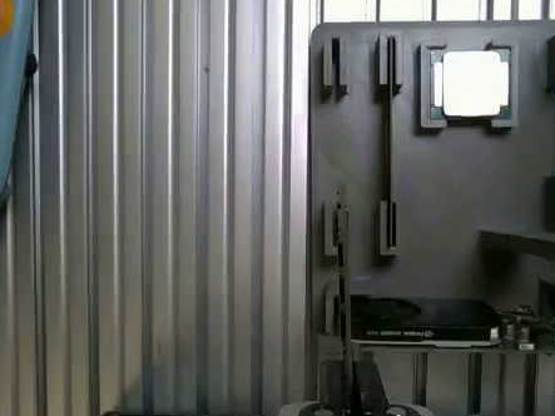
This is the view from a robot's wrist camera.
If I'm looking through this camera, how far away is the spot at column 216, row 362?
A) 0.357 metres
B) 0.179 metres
A)
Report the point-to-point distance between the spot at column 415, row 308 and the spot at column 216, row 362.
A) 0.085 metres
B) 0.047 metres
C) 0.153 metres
C)
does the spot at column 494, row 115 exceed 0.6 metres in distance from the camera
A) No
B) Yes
A)
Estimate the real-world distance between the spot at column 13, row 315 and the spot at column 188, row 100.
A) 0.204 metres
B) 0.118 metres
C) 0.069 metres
A)
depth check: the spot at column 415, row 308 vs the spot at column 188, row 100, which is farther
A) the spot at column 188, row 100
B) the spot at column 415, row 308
A)
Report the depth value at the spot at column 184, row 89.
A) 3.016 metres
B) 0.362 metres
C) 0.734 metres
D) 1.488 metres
B)
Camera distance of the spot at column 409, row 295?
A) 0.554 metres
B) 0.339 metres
B)
